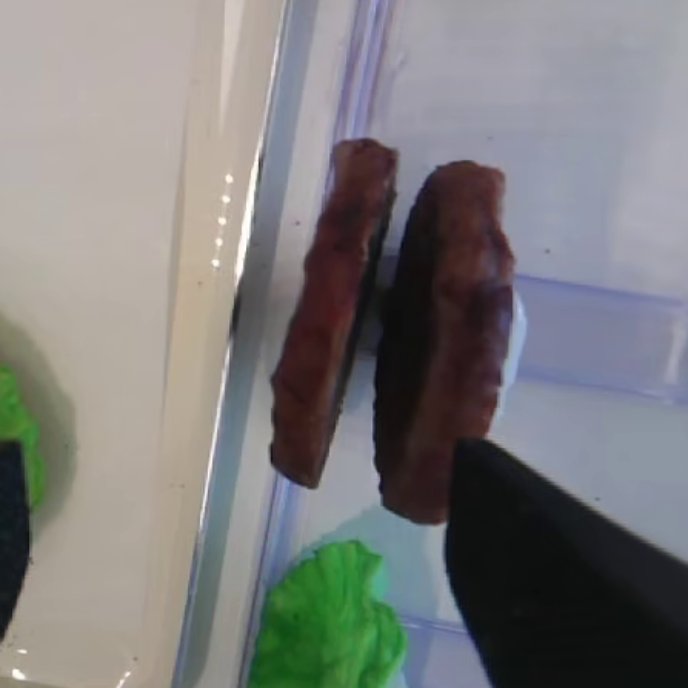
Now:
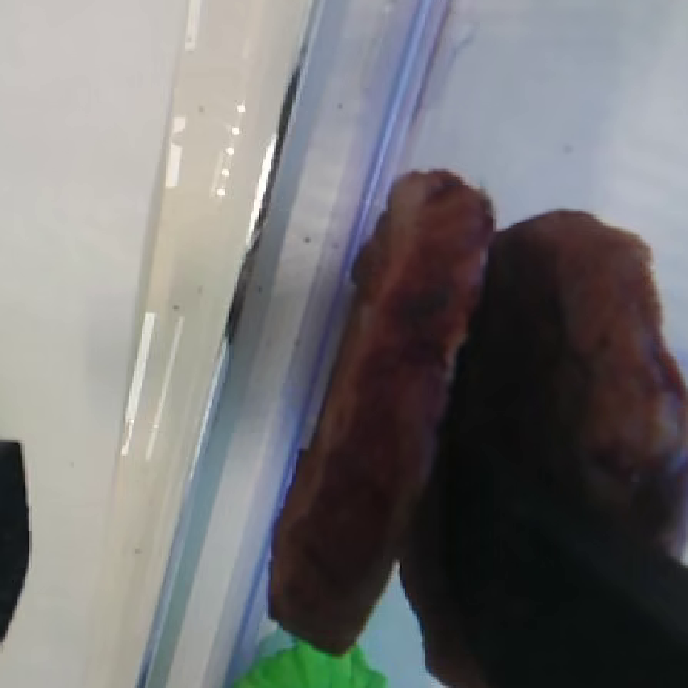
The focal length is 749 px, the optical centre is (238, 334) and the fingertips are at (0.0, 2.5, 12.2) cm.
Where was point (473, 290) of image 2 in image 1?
[378, 202]
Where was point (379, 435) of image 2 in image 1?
[320, 296]
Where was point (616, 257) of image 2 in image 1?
[474, 178]
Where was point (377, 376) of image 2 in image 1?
[318, 260]
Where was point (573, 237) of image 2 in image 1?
[452, 172]
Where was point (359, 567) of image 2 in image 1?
[314, 382]
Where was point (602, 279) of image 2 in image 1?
[462, 190]
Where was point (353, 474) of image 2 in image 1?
[305, 325]
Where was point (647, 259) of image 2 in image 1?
[499, 180]
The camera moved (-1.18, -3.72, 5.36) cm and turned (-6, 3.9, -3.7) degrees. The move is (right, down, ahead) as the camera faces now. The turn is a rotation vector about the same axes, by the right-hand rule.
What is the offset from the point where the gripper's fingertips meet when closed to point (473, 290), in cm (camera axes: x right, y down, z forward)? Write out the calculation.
In image 1: (378, 202)
Lens distortion: small
With the camera's turn undone = (378, 202) rotated by (6, -3.9, 3.7) degrees = (339, 129)
Shift in y = 129 - 290 = -161 px
Pixels from centre = 129 - 334 = -205 px
Depth = (focal length * move down - pixels from centre * move ahead) / shift = (749 * (-3.72) - (-205) * 5.36) / (-161) = (-2786.28 - (-1098.8)) / (-161) = -1687.48 / (-161) = 10.5 cm
Right of the camera = (x - centre x) * depth / focal length = (473 - 238) * 10.5 / 749 = 3.3 cm
Down from the camera = (y - centre y) * depth / focal length = (290 - 334) * 10.5 / 749 = -0.6 cm
From the fingertips = (right, down, depth) - fingertips = (3.3, -0.6, 10.5) - (0.0, 2.5, 12.2) = (3.3, -3.1, -1.7) cm
Is that point where the fingertips would close? no
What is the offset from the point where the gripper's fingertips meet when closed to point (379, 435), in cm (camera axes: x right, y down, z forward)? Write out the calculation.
In image 1: (320, 296)
Lens distortion: small
With the camera's turn undone = (320, 296) rotated by (6, -3.9, 3.7) degrees = (274, 221)
Shift in y = 221 - 435 = -214 px
Pixels from centre = 221 - 334 = -113 px
Depth = (focal length * move down - pixels from centre * move ahead) / shift = (749 * (-3.72) - (-113) * 5.36) / (-214) = (-2786.28 - (-605.68)) / (-214) = -2180.6 / (-214) = 10.2 cm
Right of the camera = (x - centre x) * depth / focal length = (379 - 238) * 10.2 / 749 = 1.9 cm
Down from the camera = (y - centre y) * depth / focal length = (435 - 334) * 10.2 / 749 = 1.4 cm
From the fingertips = (right, down, depth) - fingertips = (1.9, 1.4, 10.2) - (0.0, 2.5, 12.2) = (1.9, -1.1, -2.0) cm
Is that point where the fingertips would close? no
